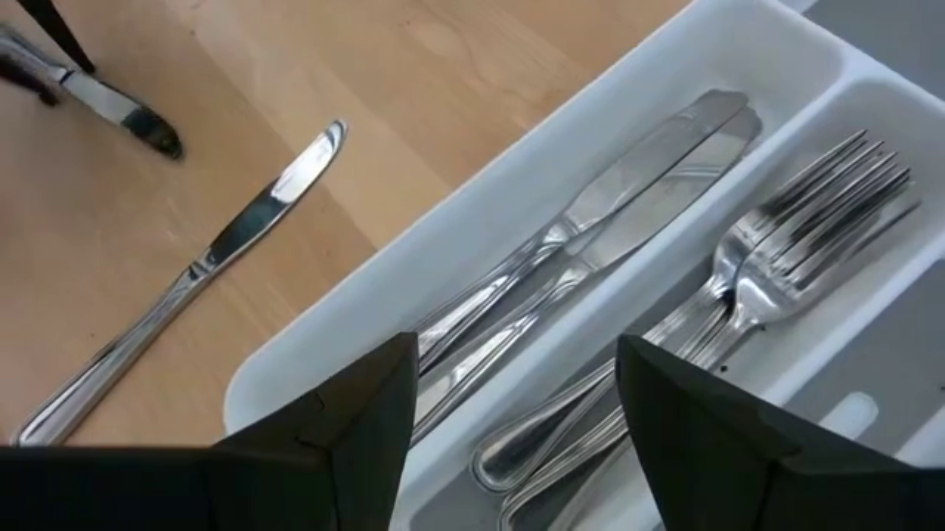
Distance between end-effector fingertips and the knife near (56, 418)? About 9.2 in
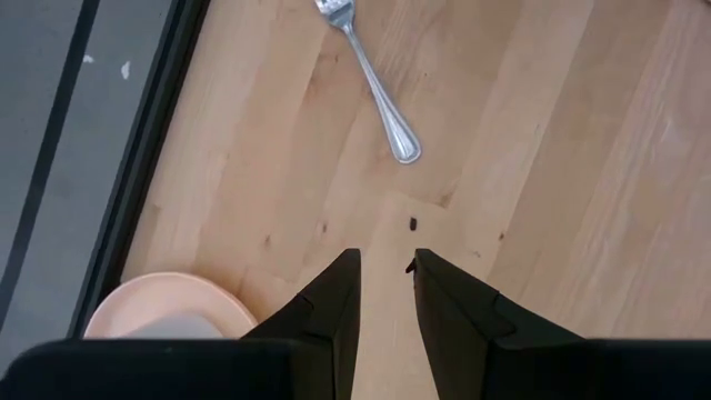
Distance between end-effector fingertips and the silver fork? About 7.6 in
